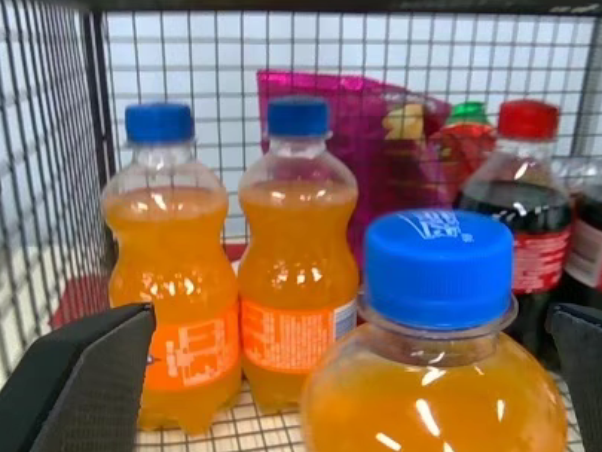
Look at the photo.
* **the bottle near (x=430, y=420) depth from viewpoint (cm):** 11.1
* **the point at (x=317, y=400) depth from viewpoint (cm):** 12.5
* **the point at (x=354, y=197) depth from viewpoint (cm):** 28.6
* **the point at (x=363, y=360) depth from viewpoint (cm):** 12.1
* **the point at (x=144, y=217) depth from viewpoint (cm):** 25.3
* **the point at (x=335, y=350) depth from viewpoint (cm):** 13.1
